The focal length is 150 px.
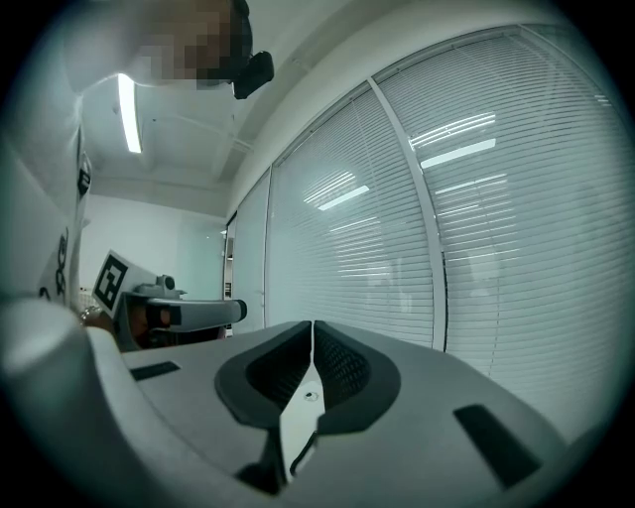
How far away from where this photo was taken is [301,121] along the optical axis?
1010mm

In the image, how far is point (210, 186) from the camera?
2.55 metres

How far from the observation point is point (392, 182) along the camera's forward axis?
505mm

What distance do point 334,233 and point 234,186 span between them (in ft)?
8.81

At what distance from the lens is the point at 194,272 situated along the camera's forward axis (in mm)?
2136

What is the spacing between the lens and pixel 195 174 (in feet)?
7.71

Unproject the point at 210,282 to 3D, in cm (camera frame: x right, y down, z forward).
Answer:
(-190.9, 54.8, 230.8)

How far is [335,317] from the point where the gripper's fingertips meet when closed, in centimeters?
57.9

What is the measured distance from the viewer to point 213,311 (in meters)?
0.12

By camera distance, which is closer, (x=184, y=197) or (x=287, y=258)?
(x=287, y=258)

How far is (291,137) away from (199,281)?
2586 mm

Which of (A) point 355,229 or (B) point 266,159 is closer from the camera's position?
(A) point 355,229

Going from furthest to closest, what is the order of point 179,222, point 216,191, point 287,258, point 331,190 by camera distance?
point 216,191, point 179,222, point 287,258, point 331,190

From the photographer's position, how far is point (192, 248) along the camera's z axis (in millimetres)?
2173

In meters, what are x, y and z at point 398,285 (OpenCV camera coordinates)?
(0.269, 0.114, 0.463)

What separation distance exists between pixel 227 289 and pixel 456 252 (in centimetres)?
302.7

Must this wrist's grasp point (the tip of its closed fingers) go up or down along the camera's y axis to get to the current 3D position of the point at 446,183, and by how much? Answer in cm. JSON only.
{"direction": "up", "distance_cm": 26.4}

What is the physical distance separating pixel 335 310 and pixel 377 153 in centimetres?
70.9

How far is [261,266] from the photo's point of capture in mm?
1152

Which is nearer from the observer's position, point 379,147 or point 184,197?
point 379,147

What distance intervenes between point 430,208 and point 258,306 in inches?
49.11

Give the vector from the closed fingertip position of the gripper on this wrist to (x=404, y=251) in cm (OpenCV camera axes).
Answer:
(29.5, -5.3, 35.5)

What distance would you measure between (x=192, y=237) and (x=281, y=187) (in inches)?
87.67

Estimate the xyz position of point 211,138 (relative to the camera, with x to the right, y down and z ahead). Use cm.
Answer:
(-181.6, -193.3, 187.4)

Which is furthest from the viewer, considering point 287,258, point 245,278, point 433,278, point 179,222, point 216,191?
point 216,191

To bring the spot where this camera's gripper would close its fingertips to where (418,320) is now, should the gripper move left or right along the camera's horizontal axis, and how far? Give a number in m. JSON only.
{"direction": "right", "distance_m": 0.322}

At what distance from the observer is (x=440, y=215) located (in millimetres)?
372
